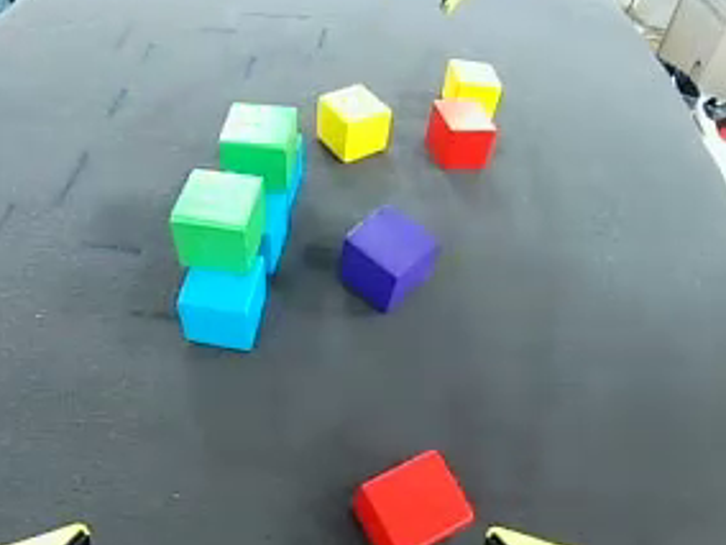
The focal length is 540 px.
Which direction, left or right, would a camera pan that heads toward the green cube at pixel <218, 218>?
Answer: Left.
Which direction word would mislead someone about where the yellow cube at pixel <354, 121> is relative to the green cube at pixel <218, 218>, right or left?
Answer: Left.
